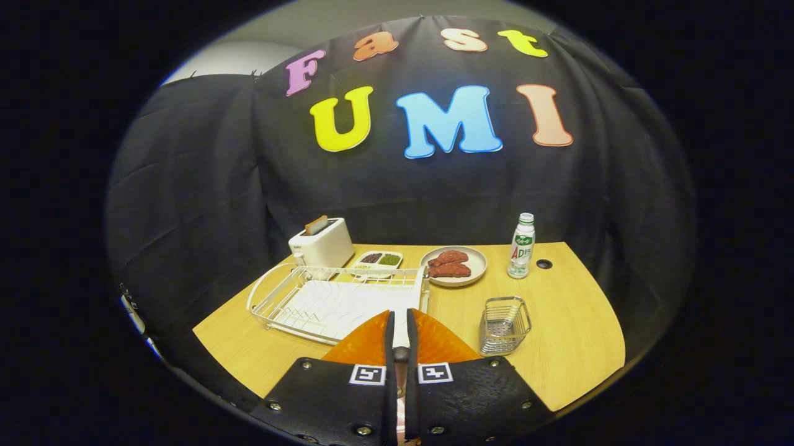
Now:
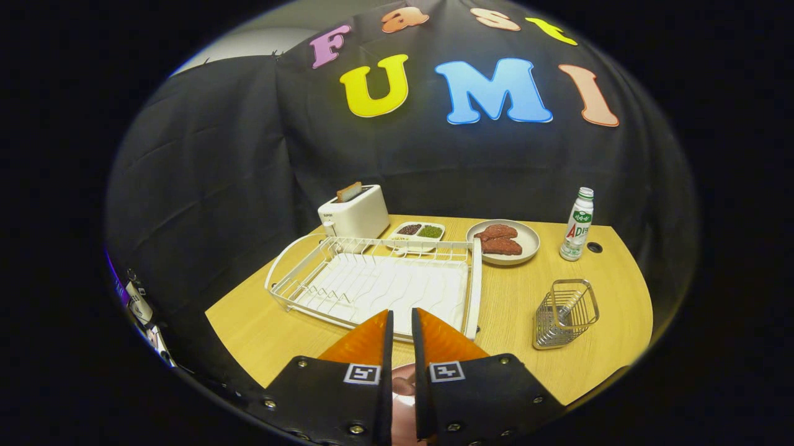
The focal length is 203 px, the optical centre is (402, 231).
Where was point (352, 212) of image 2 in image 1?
[319, 244]
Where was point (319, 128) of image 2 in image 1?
[289, 159]
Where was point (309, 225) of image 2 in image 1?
[281, 252]
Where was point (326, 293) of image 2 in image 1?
[299, 314]
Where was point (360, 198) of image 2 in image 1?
[326, 231]
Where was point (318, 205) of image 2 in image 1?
[288, 237]
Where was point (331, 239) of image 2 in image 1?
[301, 268]
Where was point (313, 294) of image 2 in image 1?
[288, 314]
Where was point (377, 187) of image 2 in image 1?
[341, 220]
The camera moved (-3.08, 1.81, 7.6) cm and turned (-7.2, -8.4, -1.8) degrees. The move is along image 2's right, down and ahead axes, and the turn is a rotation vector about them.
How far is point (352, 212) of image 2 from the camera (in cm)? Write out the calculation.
In image 1: (319, 244)
Lens distortion: small
With the camera's turn undone = (319, 244) rotated by (7.2, 8.4, 1.8) degrees = (352, 216)
Parallax in y = 216 - 212 = 4 px, too small to triangulate
Depth: about 52.6 cm
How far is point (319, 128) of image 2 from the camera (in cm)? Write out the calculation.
In image 1: (289, 159)
Lens distortion: too large to triangulate
Depth: about 74.5 cm
